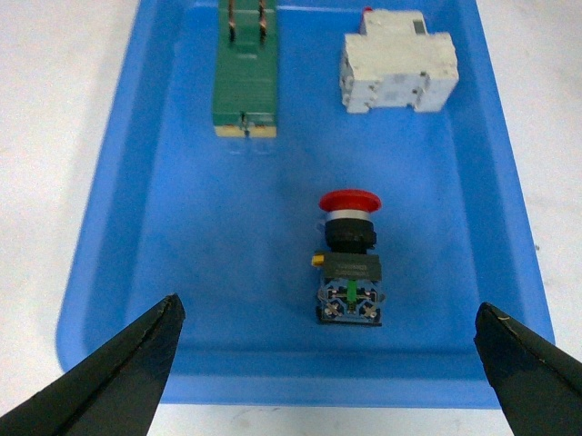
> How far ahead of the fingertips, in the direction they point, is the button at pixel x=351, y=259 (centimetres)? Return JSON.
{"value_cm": 8.8}
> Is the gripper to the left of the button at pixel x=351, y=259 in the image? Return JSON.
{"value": true}
